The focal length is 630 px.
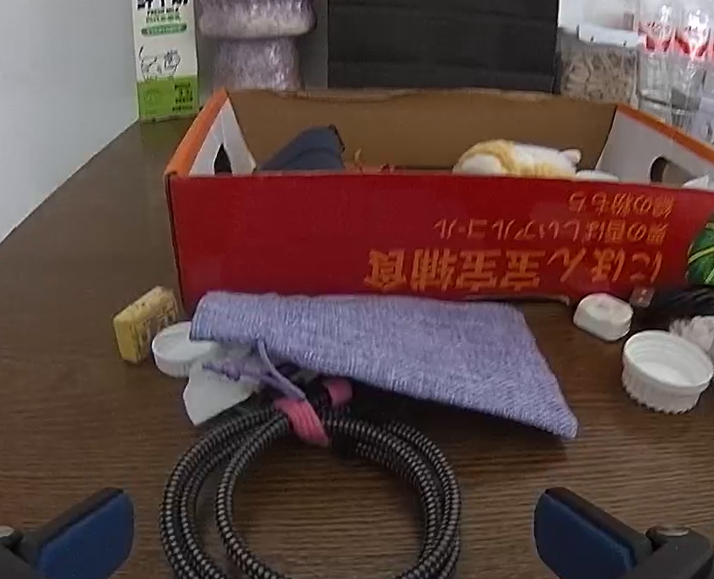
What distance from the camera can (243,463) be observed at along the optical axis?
18.9 cm

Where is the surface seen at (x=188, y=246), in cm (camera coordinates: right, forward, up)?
(-7.5, 27.3, 2.0)

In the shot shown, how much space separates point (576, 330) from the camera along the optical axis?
0.959 ft

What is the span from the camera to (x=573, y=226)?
11.16 inches

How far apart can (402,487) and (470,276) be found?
0.402 ft

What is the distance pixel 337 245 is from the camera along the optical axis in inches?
10.98

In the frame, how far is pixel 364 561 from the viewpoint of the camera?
175mm

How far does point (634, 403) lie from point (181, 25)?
61.8cm

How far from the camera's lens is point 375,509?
0.19m

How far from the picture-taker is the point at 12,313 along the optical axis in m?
0.30

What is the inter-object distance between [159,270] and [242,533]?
0.20m

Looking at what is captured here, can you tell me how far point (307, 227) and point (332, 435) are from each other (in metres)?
0.10

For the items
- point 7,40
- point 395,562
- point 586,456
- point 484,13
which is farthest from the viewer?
point 7,40

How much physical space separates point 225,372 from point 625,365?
0.16m

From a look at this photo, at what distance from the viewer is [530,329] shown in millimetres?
290

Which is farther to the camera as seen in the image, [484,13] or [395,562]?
[484,13]

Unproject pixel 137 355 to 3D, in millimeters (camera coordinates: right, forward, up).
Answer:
(-94, 259, -28)

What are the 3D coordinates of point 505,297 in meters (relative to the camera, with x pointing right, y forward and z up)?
(0.073, 0.304, -0.003)

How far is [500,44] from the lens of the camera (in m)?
0.65

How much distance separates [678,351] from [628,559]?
0.598 feet

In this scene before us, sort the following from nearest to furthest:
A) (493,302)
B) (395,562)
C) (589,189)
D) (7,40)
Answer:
(395,562) → (589,189) → (493,302) → (7,40)

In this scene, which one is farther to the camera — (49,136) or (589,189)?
(49,136)

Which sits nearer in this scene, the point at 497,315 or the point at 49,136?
the point at 497,315
